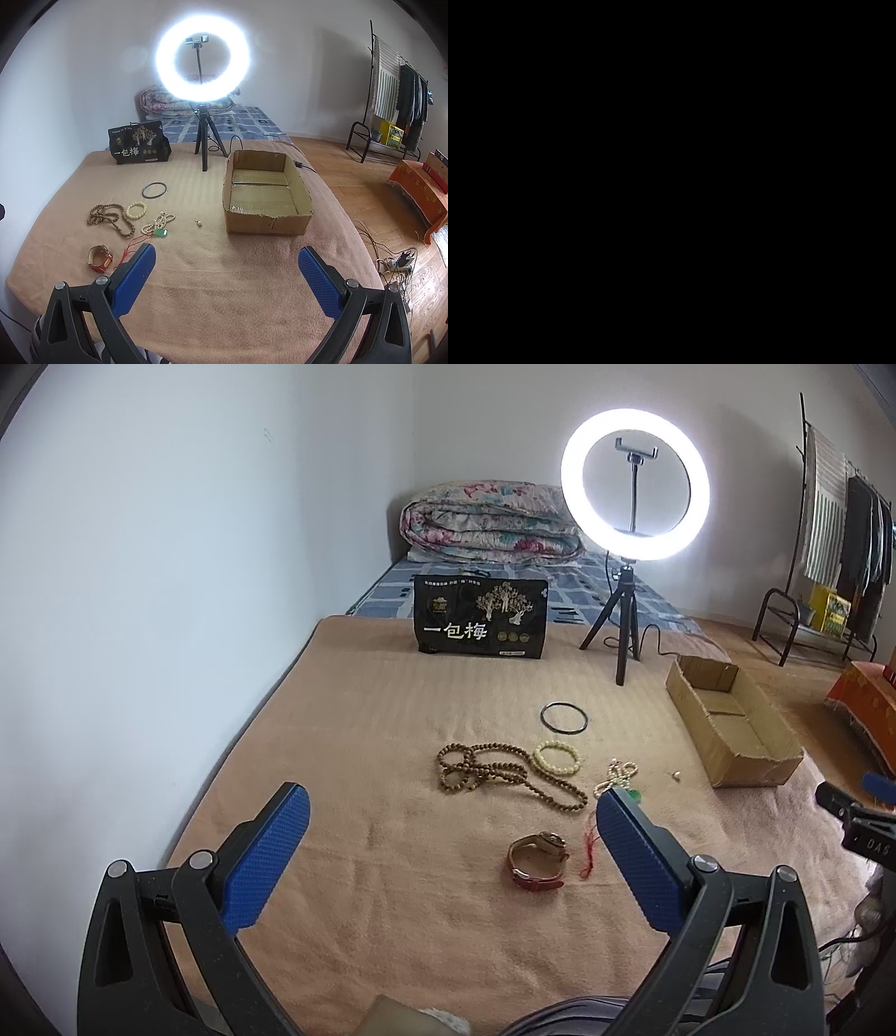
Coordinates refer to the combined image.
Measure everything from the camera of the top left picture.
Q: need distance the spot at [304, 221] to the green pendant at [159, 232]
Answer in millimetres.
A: Roughly 282 millimetres in a straight line.
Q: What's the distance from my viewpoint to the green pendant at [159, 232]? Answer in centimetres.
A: Approximately 32.8 centimetres.
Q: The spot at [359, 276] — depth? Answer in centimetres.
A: Depth: 23.1 centimetres.
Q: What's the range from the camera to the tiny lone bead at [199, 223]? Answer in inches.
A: Approximately 13.7 inches.
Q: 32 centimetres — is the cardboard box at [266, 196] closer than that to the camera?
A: No
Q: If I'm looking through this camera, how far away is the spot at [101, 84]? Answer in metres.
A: Roughly 0.611 metres from the viewpoint.
